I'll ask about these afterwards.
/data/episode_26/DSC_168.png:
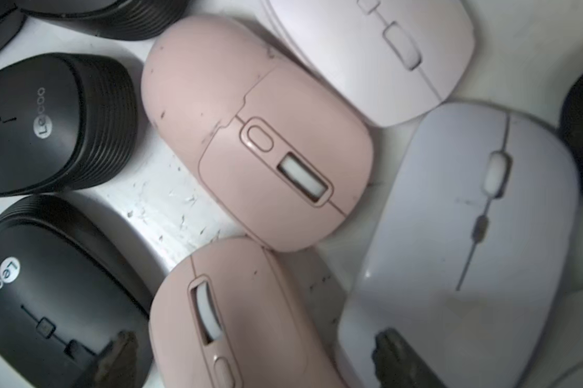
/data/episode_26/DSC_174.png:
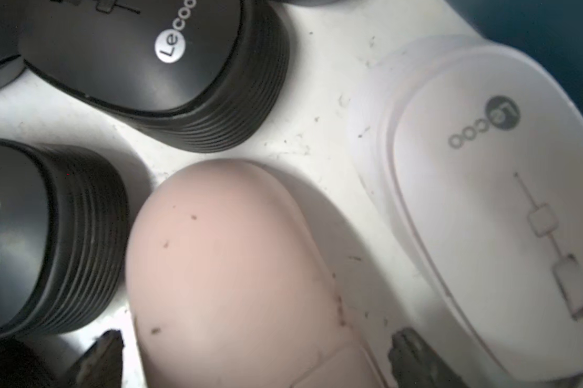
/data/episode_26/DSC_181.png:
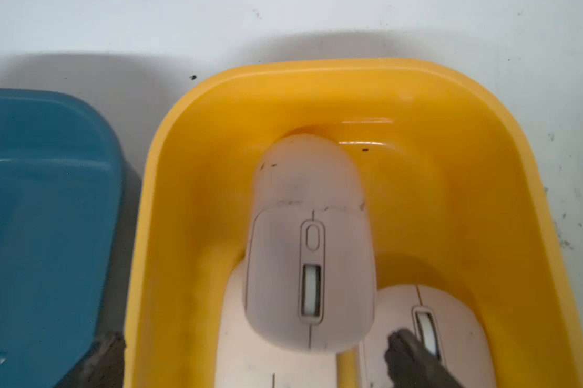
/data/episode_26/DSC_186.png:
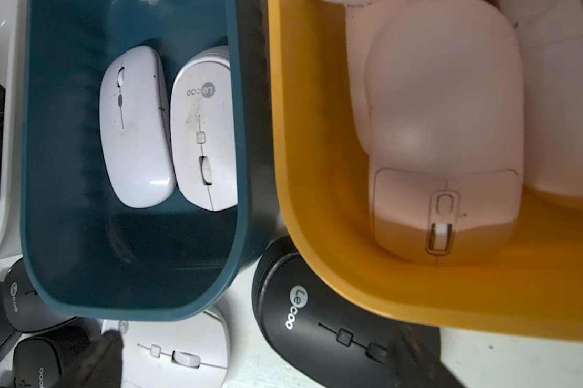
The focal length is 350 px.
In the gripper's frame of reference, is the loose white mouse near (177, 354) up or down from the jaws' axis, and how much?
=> down by 10.9 centimetres
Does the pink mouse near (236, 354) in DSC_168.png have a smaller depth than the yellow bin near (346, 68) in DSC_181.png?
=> yes
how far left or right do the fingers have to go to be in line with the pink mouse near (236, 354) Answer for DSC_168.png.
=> left by 0.7 centimetres
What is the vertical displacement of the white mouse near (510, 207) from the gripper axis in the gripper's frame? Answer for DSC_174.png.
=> up by 3.4 centimetres
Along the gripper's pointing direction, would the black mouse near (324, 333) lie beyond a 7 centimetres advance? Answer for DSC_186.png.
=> no
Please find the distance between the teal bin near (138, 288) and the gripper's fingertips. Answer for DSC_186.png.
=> 13.9 centimetres
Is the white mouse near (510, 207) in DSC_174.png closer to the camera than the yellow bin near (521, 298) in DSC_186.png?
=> yes
